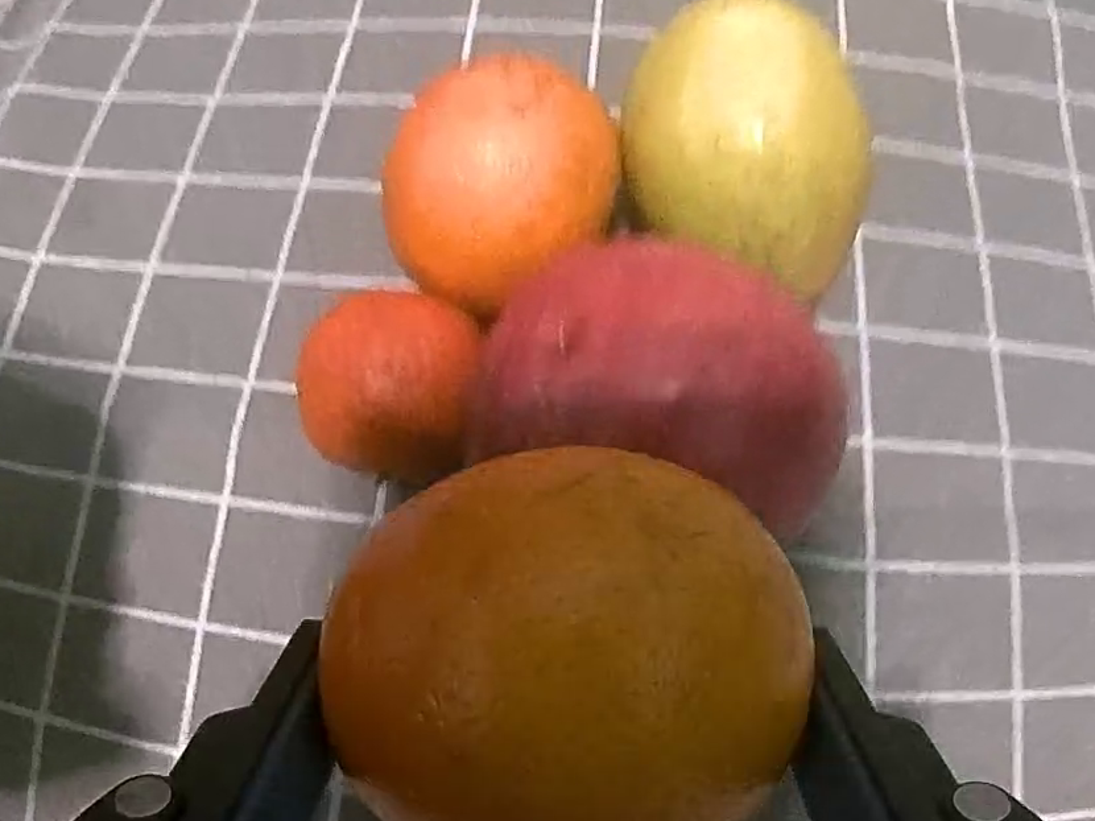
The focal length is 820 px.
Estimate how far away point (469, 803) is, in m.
0.082
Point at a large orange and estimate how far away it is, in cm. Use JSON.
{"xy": [563, 656], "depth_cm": 8.0}
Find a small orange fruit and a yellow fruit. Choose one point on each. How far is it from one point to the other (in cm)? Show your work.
Small orange fruit: pixel (387, 364), depth ≈ 16.3 cm
Yellow fruit: pixel (746, 127), depth ≈ 16.4 cm
Offset in the image plane ≈ 9.2 cm
Depth offset = 16.4 - 16.3 = 0.1 cm
Distance = √(offset in the image plane² + depth offset²) = √(9.2² + 0.1²) = 9.2 cm
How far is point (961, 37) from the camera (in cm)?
22.8
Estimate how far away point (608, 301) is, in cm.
13.9
